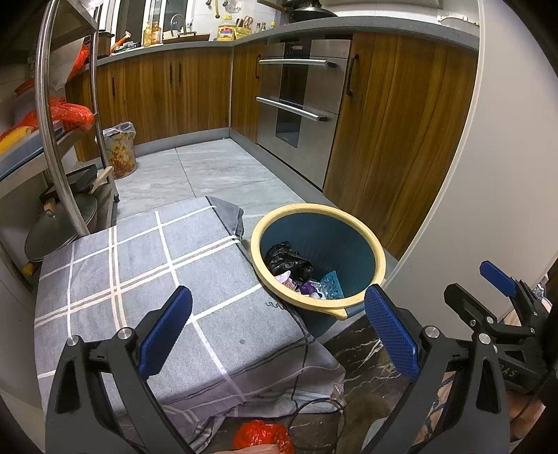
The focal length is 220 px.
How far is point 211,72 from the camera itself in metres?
1.133

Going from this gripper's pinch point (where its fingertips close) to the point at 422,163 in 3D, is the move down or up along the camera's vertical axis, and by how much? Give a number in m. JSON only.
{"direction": "up", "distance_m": 0.202}

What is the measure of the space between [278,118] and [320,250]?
0.715 meters

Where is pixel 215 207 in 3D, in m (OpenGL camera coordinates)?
(-0.142, 0.049, -0.485)

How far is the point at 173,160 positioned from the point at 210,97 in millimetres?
524

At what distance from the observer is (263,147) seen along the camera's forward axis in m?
1.146

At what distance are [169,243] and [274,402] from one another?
15.96 inches

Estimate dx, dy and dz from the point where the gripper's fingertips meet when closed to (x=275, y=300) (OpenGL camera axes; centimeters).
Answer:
(0.0, -7.7, -19.1)

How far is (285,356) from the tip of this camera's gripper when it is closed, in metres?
0.225

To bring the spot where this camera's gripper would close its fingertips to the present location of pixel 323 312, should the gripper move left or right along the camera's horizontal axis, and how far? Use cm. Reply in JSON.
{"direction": "right", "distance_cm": 6.9}

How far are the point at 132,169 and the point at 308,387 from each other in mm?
1378

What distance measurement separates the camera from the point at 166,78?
39.51 inches

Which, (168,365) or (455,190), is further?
(455,190)

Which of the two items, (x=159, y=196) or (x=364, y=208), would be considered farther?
(x=159, y=196)

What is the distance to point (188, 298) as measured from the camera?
10.2cm

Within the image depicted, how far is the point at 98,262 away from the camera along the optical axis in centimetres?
32.7

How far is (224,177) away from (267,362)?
970 mm

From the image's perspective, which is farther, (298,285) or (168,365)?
(298,285)

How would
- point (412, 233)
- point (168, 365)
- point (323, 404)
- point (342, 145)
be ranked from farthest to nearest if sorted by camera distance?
point (342, 145) > point (412, 233) > point (323, 404) > point (168, 365)

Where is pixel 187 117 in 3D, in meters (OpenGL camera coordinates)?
(-0.622, 0.785, -1.271)

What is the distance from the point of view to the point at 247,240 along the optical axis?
2.442ft

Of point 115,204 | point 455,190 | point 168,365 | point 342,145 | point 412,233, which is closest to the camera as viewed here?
point 168,365

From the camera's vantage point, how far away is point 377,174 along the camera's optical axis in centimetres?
57.2

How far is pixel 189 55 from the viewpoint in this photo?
0.969m

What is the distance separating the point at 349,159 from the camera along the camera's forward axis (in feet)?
2.127

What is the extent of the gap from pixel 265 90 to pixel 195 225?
0.871m

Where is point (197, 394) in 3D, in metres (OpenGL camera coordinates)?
(-0.106, -0.223, -0.211)
